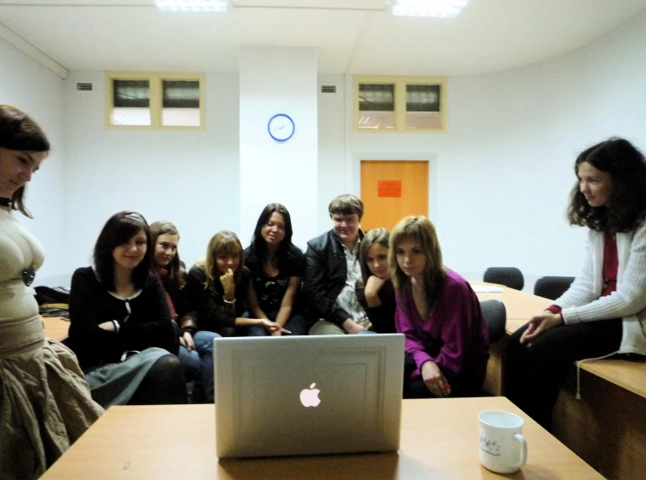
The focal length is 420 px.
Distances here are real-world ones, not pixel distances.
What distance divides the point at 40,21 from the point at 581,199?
4.42m

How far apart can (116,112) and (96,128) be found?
0.30 meters

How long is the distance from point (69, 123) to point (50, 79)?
0.49 meters

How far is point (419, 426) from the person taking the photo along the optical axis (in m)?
1.08

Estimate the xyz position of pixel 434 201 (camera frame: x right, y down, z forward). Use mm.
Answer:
(1385, -478, 5180)

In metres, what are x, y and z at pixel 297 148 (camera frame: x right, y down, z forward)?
(-0.26, -0.94, 4.28)

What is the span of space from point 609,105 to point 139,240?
4.33 meters

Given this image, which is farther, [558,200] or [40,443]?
[558,200]

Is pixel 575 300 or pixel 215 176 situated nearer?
pixel 575 300

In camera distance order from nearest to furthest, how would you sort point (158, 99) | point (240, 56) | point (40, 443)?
point (40, 443) → point (240, 56) → point (158, 99)

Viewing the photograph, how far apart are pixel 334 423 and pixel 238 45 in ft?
13.5

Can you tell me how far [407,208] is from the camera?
17.1 feet

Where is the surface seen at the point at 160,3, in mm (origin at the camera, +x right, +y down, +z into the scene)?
(-1314, -1909, 3359)

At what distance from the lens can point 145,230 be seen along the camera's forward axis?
2.01 meters

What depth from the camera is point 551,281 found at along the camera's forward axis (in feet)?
11.5

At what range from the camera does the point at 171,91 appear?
5016 mm

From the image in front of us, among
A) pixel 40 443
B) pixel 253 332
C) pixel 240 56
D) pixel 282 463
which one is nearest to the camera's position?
pixel 282 463

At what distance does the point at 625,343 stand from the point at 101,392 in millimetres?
2194

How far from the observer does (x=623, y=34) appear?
12.4 ft

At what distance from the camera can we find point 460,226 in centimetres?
518

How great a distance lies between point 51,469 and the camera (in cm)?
88

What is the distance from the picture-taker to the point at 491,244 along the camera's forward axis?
5.16 metres

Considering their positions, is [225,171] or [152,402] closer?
[152,402]
